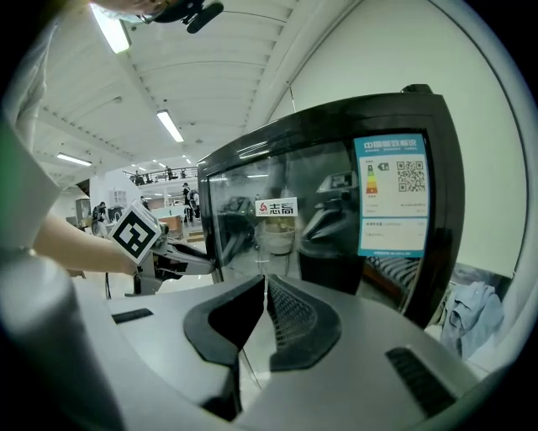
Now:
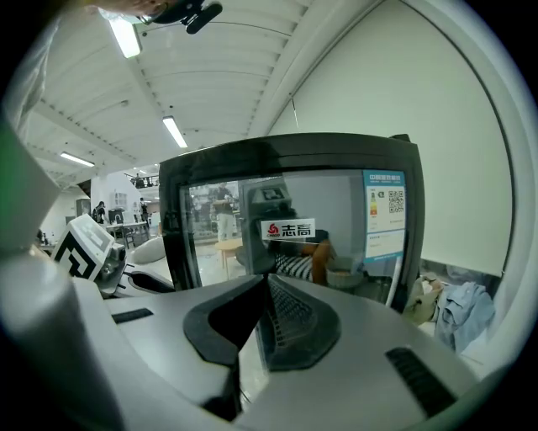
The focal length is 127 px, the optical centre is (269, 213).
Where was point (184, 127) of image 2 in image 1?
[180, 121]
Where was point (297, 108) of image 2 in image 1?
[295, 96]
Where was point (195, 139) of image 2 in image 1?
[191, 132]
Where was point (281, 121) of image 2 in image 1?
[278, 110]
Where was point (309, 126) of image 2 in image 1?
hidden
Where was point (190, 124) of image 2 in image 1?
[186, 117]
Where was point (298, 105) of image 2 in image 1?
[295, 94]
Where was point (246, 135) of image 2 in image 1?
[244, 126]
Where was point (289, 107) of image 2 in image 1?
[287, 96]
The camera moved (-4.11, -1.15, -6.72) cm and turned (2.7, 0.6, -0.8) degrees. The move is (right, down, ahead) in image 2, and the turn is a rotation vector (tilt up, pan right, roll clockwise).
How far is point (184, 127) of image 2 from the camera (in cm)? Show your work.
Same point in image 1: (180, 121)
Lens distortion: too large to triangulate
Depth ≈ 222.8 cm
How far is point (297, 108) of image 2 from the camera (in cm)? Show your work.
Same point in image 1: (295, 96)
Lens distortion: too large to triangulate
Depth ≈ 141.8 cm
